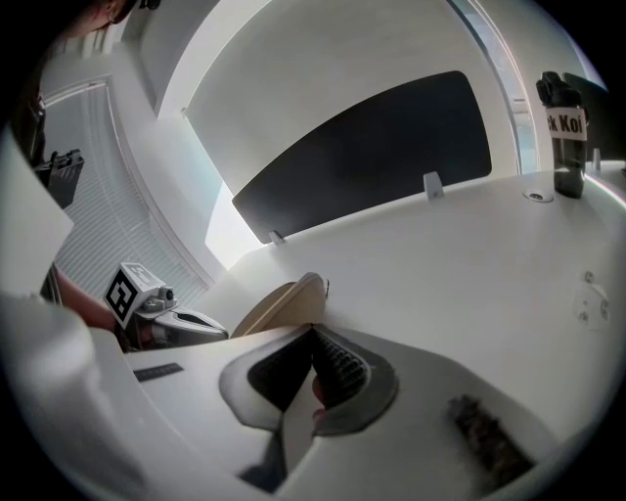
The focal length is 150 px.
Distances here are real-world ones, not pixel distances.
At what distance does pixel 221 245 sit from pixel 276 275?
53.0 centimetres

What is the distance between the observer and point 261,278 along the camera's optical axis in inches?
16.00

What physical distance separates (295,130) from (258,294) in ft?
1.860

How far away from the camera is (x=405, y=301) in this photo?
0.150m

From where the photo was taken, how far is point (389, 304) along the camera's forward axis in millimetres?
158

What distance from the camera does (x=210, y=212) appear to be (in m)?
0.685

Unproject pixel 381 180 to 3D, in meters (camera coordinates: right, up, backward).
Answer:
(0.158, 0.164, -0.311)

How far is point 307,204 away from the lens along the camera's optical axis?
16.80 inches

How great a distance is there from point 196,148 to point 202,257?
0.639 meters

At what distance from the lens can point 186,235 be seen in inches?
22.62

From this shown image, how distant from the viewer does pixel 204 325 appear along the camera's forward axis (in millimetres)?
192

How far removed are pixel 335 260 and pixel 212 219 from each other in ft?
2.388

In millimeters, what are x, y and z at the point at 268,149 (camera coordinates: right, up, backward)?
(-192, 423, -532)

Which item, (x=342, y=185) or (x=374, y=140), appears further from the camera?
(x=342, y=185)

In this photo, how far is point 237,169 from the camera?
25.20 inches

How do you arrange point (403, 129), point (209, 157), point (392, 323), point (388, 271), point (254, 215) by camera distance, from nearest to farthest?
point (392, 323)
point (388, 271)
point (403, 129)
point (254, 215)
point (209, 157)

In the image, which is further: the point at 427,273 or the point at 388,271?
the point at 388,271

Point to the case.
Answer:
(286, 301)
